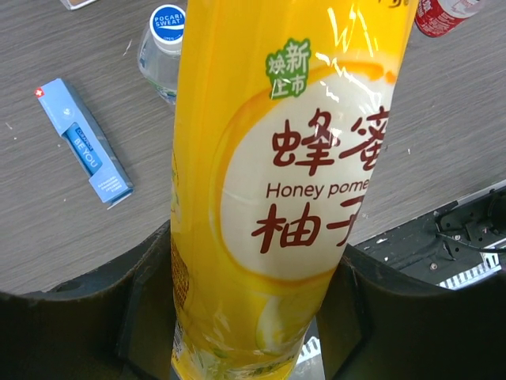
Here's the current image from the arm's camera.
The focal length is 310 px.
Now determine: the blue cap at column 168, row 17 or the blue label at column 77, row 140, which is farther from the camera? blue label
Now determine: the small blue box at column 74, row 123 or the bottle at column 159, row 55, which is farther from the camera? small blue box
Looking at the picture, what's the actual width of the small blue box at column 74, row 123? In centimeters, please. 5
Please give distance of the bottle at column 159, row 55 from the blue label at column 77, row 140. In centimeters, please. 21
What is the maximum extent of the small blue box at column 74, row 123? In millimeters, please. 166
